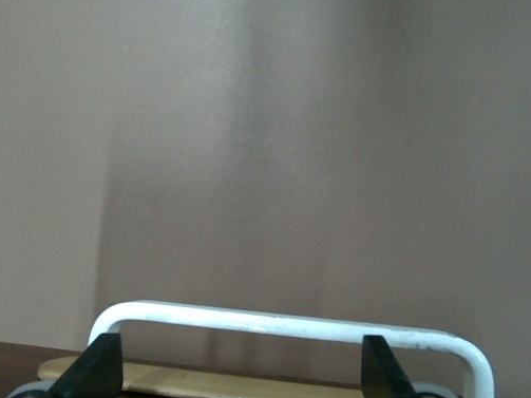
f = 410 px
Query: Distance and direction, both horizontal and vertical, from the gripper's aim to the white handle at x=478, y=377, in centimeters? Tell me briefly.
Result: Shift 10.3 centimeters right and 1.6 centimeters down.
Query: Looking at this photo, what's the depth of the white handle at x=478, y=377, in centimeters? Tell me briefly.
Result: I'd say 17.7 centimeters.
